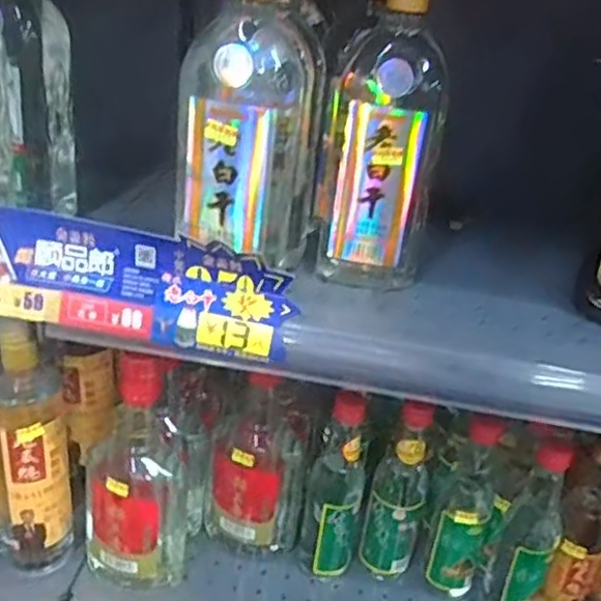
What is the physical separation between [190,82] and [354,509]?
0.437 meters

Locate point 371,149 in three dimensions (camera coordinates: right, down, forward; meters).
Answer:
(0.052, -0.110, 0.502)

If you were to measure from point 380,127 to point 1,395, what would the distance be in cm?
39.0

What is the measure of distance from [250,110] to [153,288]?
14.2 centimetres

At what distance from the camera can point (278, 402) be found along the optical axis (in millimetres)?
693

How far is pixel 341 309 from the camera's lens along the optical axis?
520 mm

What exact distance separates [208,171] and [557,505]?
44.4cm

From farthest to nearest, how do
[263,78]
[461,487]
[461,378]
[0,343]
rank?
[461,487] → [0,343] → [461,378] → [263,78]

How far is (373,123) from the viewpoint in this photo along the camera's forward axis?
0.493m

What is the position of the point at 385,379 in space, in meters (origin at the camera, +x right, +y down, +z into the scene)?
(0.061, 0.056, 0.498)

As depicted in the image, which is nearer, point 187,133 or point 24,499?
point 187,133

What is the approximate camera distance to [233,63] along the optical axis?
0.438m

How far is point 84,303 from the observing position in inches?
19.79

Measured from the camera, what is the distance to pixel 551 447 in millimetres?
614

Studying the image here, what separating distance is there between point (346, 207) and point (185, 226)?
0.122 m

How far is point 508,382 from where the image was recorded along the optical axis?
48.7 centimetres

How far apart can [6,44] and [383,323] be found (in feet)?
1.142

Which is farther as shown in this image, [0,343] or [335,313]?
[0,343]

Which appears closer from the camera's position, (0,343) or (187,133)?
(187,133)

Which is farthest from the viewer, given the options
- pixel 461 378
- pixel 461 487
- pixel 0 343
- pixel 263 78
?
pixel 461 487

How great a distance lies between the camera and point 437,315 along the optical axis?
1.750 ft

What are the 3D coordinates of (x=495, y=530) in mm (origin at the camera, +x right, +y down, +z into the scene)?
(196, 230, 702)

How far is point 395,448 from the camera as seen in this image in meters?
0.670
